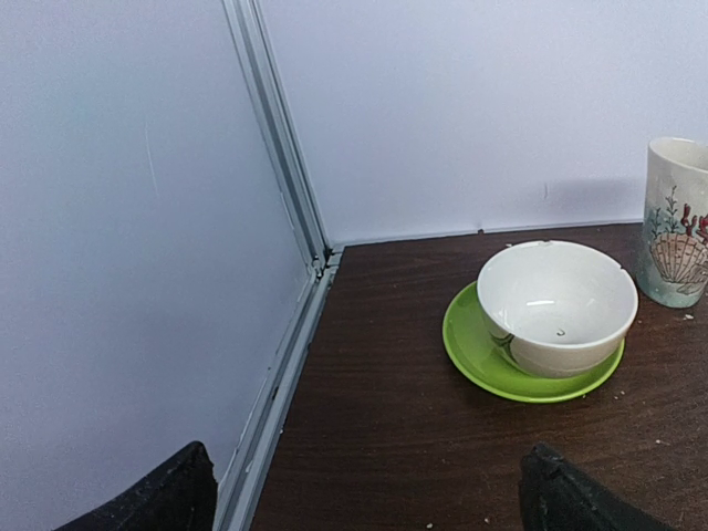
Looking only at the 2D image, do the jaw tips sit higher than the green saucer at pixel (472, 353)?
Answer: No.
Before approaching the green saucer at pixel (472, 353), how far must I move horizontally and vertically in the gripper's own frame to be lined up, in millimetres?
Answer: 82 millimetres to the right, then 82 millimetres down.
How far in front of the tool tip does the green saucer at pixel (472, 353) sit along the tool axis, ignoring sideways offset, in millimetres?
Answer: 166 millimetres.
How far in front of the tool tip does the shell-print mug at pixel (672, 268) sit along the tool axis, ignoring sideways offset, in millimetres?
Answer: 168 millimetres.
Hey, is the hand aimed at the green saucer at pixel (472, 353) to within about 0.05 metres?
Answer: No.
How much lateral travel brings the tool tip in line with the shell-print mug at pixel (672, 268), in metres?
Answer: 0.266 metres to the right.
